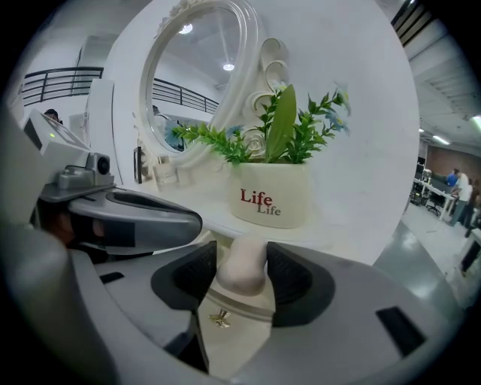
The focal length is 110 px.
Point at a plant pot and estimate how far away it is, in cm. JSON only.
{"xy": [267, 194], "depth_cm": 12.2}
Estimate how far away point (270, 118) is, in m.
0.133
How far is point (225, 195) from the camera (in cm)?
24.2
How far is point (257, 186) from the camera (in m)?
0.125
